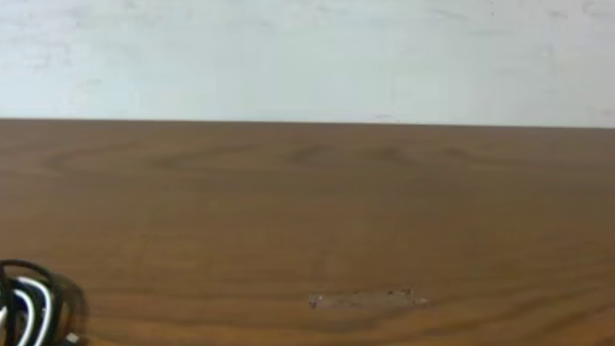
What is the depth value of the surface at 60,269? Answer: 0.380m.
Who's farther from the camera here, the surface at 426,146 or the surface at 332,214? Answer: The surface at 426,146.
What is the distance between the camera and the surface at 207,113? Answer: 0.617m.
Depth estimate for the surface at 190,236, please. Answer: 0.419m.
